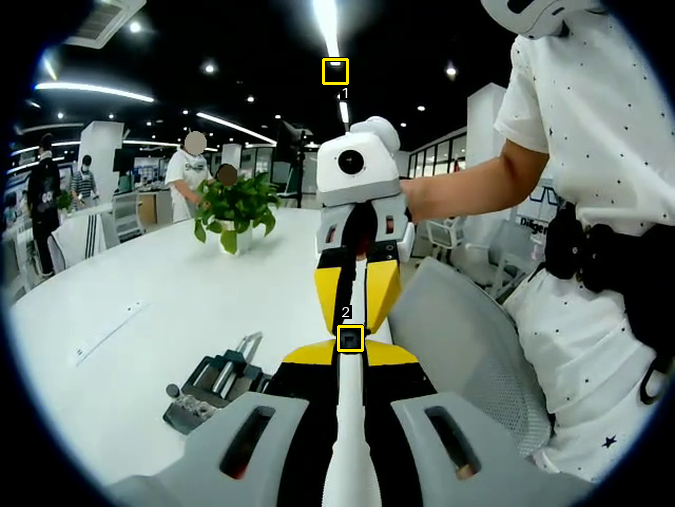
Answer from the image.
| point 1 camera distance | 2.90 m |
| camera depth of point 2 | 0.12 m |
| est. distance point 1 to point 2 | 4.06 m |
